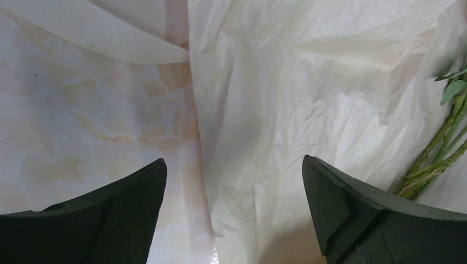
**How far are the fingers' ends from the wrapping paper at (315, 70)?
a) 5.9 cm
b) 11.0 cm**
b

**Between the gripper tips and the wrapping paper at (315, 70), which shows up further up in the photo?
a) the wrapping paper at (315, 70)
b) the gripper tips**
a

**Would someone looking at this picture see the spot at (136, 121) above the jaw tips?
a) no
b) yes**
b

